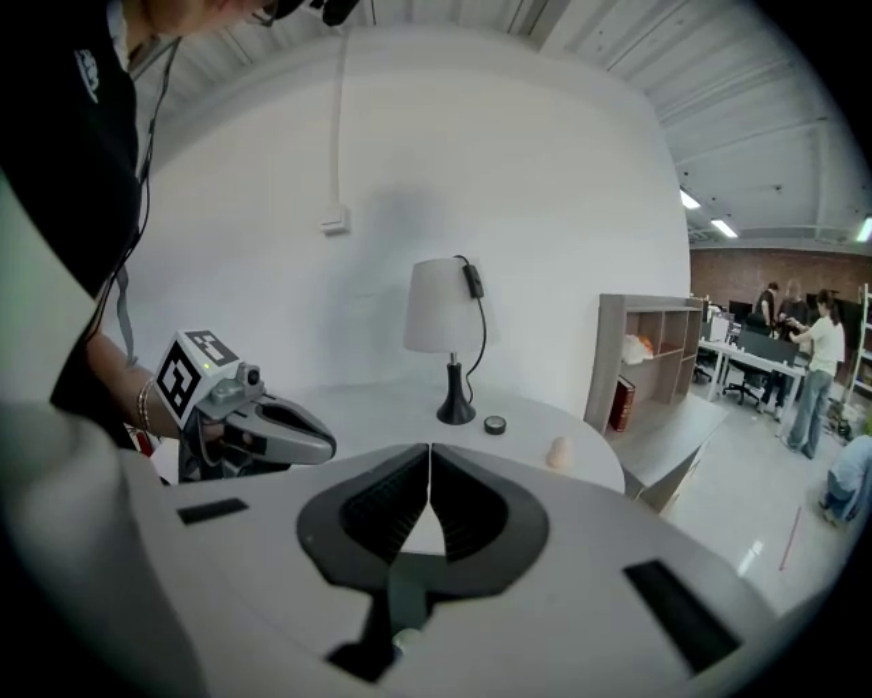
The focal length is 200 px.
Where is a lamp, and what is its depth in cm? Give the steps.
Position in the image: (443, 316)
Opposite edges: (405, 336), (481, 344)
Span in the image = √((481 - 405)² + (344 - 336)²) = 76 px
True span ≈ 14.4 cm
Distance from the camera = focal length × true span / span in the image = 200 × 14.4 / 76 = 37.9 cm
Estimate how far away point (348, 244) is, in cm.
62.1
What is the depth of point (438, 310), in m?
0.358
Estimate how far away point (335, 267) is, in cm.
63.5
